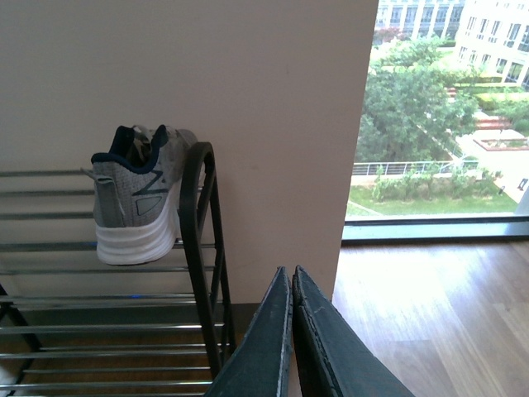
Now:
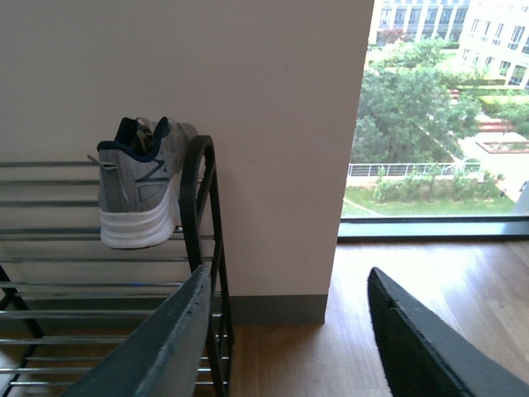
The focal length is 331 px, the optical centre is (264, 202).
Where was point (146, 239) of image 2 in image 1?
[145, 254]
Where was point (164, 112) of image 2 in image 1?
[163, 117]
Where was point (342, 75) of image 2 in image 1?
[344, 78]
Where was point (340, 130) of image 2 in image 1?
[342, 134]
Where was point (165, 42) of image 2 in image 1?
[161, 47]
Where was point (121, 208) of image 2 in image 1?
[117, 223]
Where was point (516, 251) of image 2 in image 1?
[520, 252]
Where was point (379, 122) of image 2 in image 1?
[377, 121]
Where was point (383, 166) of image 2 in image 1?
[381, 165]
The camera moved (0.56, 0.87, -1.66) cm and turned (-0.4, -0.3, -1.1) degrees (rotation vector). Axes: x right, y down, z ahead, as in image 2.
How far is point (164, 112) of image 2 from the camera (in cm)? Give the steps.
Match in image 1: (163, 117)
Lens distortion: small
Corrected for the turn = (163, 117) rotated by (0.4, 0.3, 1.1) degrees = (166, 113)
Disparity in x = 166 - 164 = 2 px, too small to triangulate
Estimated depth: about 54.3 cm
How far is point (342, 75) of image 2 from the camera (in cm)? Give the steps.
Match in image 1: (344, 78)
Lens distortion: small
Corrected for the turn = (344, 78) rotated by (0.4, 0.3, 1.1) degrees = (348, 77)
Disparity in x = 348 - 342 = 6 px, too small to triangulate
Estimated depth: about 51.5 cm
